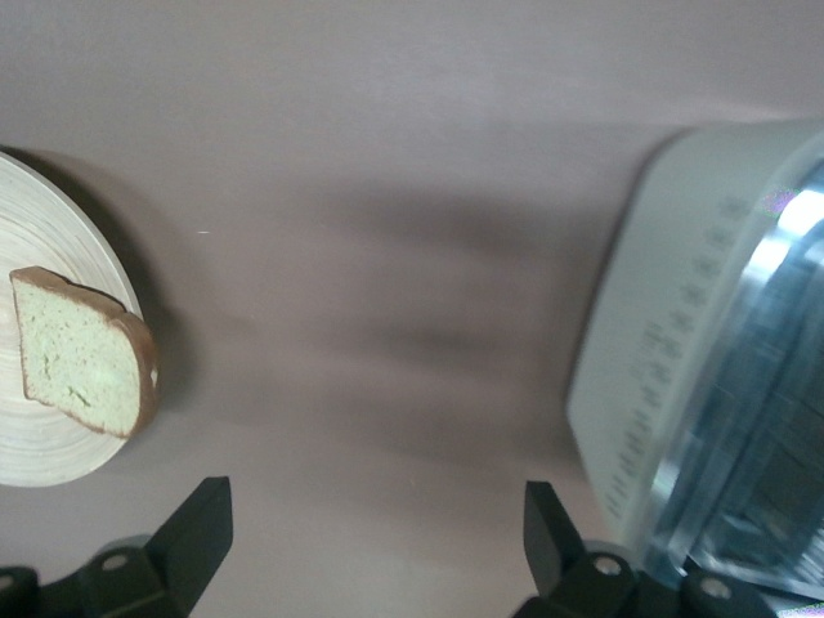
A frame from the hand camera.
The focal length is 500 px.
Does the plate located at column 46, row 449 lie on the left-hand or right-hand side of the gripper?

left

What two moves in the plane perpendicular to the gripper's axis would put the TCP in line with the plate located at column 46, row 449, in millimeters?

left by 318 mm; down by 98 mm

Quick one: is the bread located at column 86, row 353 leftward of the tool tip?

yes

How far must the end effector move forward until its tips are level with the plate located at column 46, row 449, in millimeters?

274 mm

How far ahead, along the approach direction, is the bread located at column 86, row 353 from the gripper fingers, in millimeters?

226 mm

